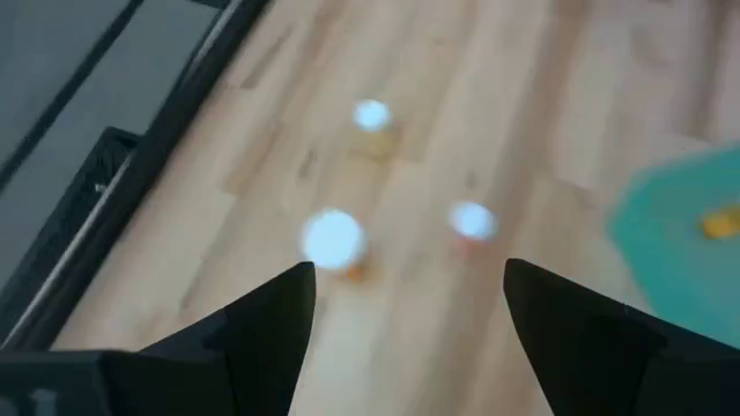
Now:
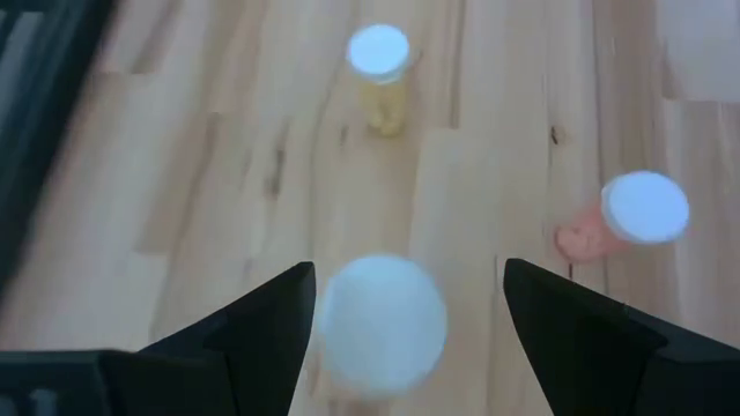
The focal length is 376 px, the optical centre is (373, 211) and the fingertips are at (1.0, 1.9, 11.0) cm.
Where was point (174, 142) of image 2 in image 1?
[254, 134]
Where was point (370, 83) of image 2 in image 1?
[363, 130]
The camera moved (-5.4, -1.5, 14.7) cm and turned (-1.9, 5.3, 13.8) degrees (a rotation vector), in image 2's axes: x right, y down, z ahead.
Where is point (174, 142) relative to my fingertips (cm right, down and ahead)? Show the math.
In image 1: (254, 134)
Lens distortion: small
With the camera's turn undone = (254, 134) rotated by (1.9, -5.3, -13.8) degrees = (197, 154)
Parallax in x = 197 − 174 = 23 px
Pixels from centre = 197 − 373 = -176 px
Depth = (focal length × move right − pixels from centre × move ahead) ÷ parallax = (376 × (-5.4) − (-176) × 14.7) ÷ 23 = (-2030.4 − (-2587.2)) ÷ 23 = 556.8 ÷ 23 = 24.2 cm
Right of the camera = (x − centre x) × depth ÷ focal length = (174 − 373) × 24.2 ÷ 376 = -12.8 cm
Down from the camera = (y − centre y) × depth ÷ focal length = (142 − 211) × 24.2 ÷ 376 = -4.4 cm
From the fingertips = (right, down, depth) − fingertips = (-12.8, -4.4, 24.2) − (1.0, 1.9, 11.0) = (-13.8, -6.3, 13.2) cm
Between the fingers? no
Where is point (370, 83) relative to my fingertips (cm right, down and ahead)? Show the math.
In image 1: (363, 130)
Lens distortion: small
With the camera's turn undone = (363, 130) rotated by (1.9, -5.3, -13.8) degrees = (307, 125)
Parallax in x = 307 − 370 = -63 px
Pixels from centre = 307 − 373 = -66 px
Depth = (focal length × move right − pixels from centre × move ahead) ÷ parallax = (376 × (-5.4) − (-66) × 14.7) ÷ (-63) = (-2030.4 − (-970.2)) ÷ (-63) = -1060.2 ÷ (-63) = 16.8 cm
Right of the camera = (x − centre x) × depth ÷ focal length = (370 − 373) × 16.8 ÷ 376 = -0.1 cm
Down from the camera = (y − centre y) × depth ÷ focal length = (83 − 211) × 16.8 ÷ 376 = -5.7 cm
From the fingertips = (right, down, depth) − fingertips = (-0.1, -5.7, 16.8) − (1.0, 1.9, 11.0) = (-1.1, -7.6, 5.8) cm
Between the fingers? no
